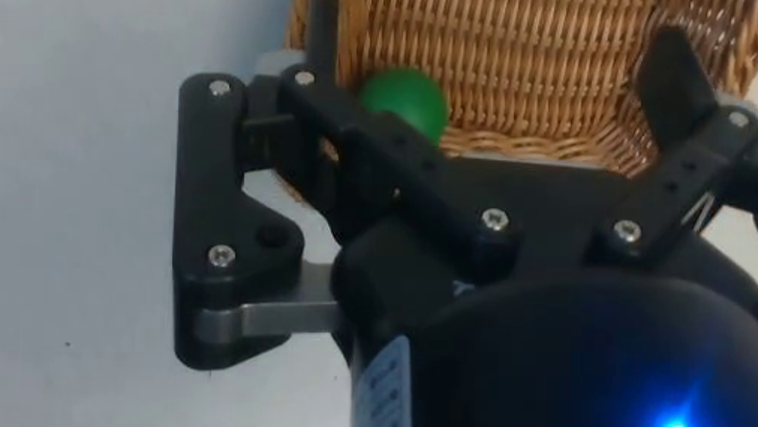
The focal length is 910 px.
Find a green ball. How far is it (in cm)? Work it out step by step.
Pixel: (403, 92)
Endpoints: (370, 78), (446, 116)
Size in the image = sqrt((446 - 370)**2 + (116 - 78)**2) = 85 px
Actual size ~ 4.0 cm
Distance from the camera = focal length * actual size / size in the image = 910 * 4.0 / 85 = 42.8 cm
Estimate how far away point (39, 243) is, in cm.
49.9
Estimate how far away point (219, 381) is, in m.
0.554
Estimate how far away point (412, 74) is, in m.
0.413
